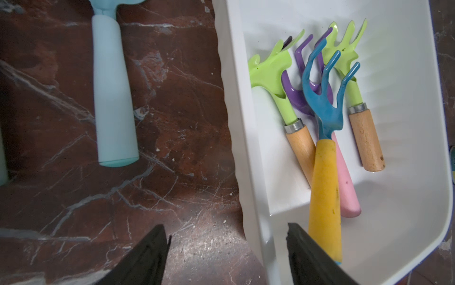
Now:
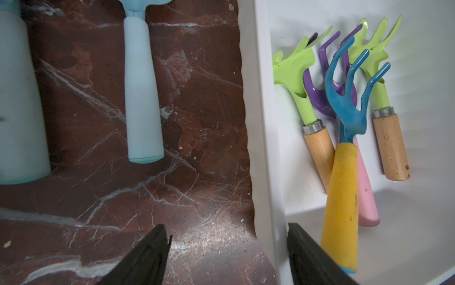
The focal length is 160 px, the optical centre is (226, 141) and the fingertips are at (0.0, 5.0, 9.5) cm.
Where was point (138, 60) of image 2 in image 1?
[108, 60]
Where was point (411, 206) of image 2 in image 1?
[388, 194]
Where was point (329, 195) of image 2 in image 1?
[312, 190]
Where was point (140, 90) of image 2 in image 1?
[110, 90]
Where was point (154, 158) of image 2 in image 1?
[128, 160]
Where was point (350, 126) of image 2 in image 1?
[328, 123]
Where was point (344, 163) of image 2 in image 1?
[324, 158]
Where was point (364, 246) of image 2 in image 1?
[347, 237]
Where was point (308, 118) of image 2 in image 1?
[289, 118]
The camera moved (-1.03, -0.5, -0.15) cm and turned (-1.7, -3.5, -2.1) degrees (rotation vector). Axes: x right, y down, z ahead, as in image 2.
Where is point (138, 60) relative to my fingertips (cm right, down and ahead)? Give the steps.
Same point in image 1: (108, 60)
Lens distortion: small
Without the rotation = (108, 60) rotated by (1.7, 3.5, 2.1) degrees = (124, 53)
Disparity in x = 124 - 138 = -14 px
Pixels from centre = 124 - 226 = -102 px
Depth = (focal length · move right - pixels from centre · move ahead) / disparity = (160 · (-1.03) - (-102) · (-0.15)) / (-14) = (-164.8 - 15.3) / (-14) = -180.1 / (-14) = 12.9 cm
Right of the camera ≈ -7.2 cm
Down from the camera ≈ -6.1 cm
Offset = (right, down, depth) - fingertips = (-7.2, -6.1, 12.9) - (0.0, 5.0, 9.5) = (-7.2, -11.1, 3.4) cm
Is that point where the fingertips would close? no
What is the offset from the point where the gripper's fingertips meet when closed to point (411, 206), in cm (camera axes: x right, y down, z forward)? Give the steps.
Same point in image 1: (388, 194)
Lens distortion: small
Without the rotation = (388, 194) rotated by (1.7, 3.5, 2.1) degrees = (405, 199)
Disparity in y = 199 - 206 = -7 px, too small to triangulate
Depth ≈ 20.3 cm
Right of the camera ≈ 23.7 cm
Down from the camera ≈ 7.7 cm
Offset = (right, down, depth) - fingertips = (23.7, 7.7, 20.3) - (0.0, 5.0, 9.5) = (23.7, 2.7, 10.8) cm
Is that point where the fingertips would close? no
